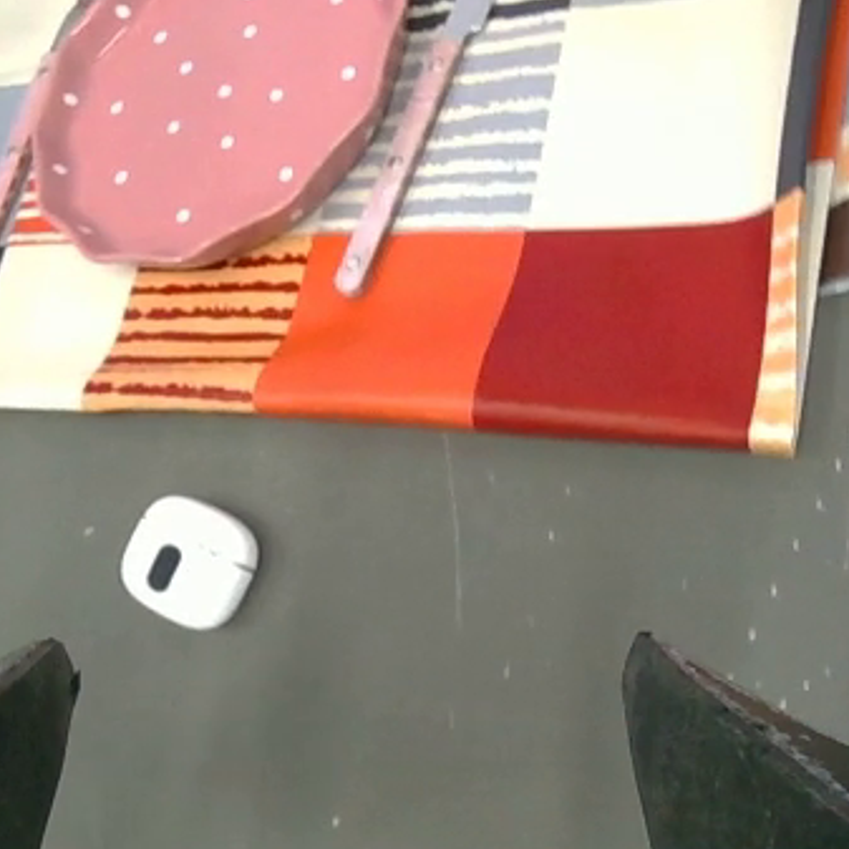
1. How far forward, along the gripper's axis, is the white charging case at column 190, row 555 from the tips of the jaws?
Around 5.8 inches
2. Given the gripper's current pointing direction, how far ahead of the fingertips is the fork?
Around 14.9 inches
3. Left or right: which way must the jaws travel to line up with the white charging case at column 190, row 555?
Left
